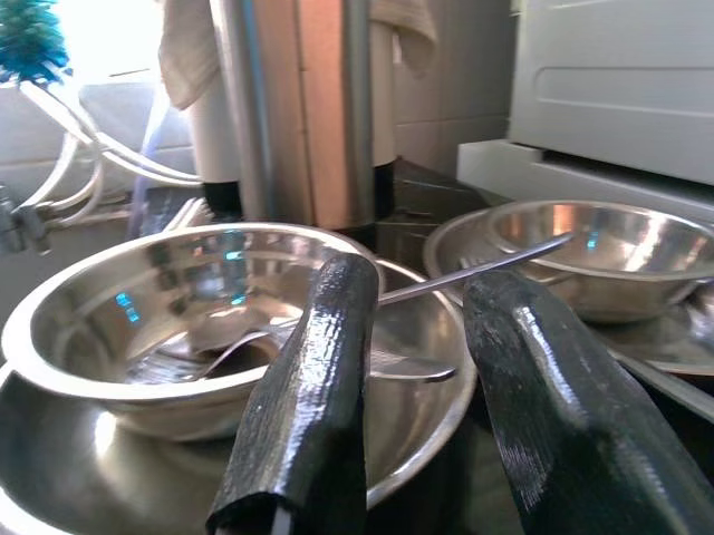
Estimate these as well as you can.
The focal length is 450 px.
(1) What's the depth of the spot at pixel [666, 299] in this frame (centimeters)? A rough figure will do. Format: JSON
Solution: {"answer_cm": 22}
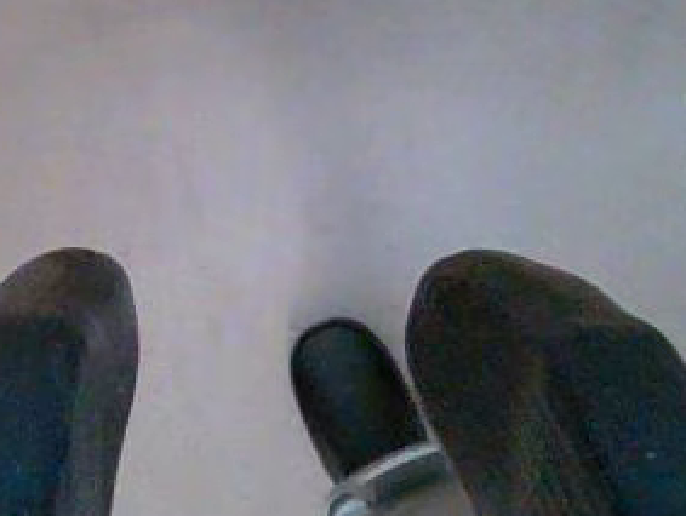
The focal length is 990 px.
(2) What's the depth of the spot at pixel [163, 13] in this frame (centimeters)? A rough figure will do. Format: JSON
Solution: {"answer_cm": 66}
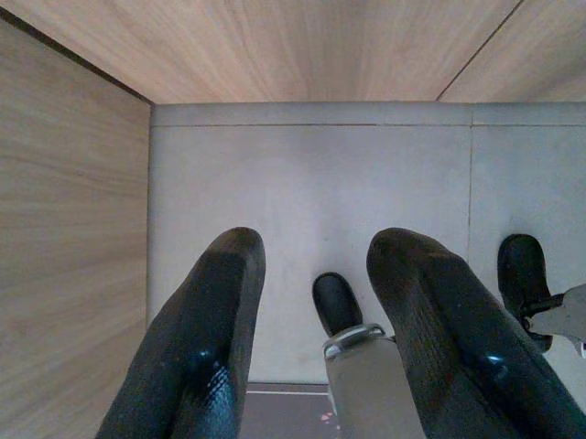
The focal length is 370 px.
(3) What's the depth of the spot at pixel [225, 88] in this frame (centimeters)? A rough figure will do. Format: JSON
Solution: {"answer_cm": 58}
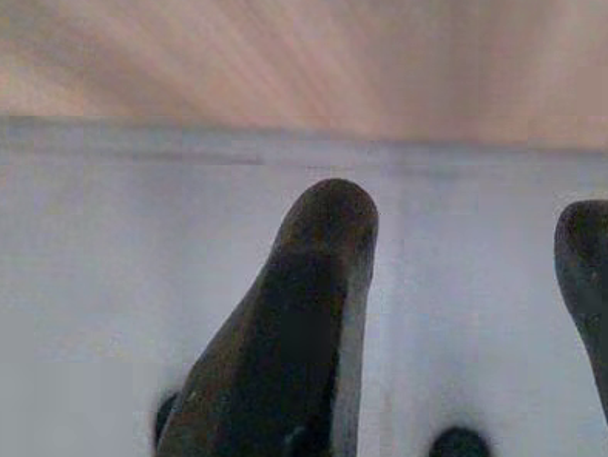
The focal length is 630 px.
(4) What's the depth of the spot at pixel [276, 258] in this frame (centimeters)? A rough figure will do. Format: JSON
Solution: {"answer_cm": 8}
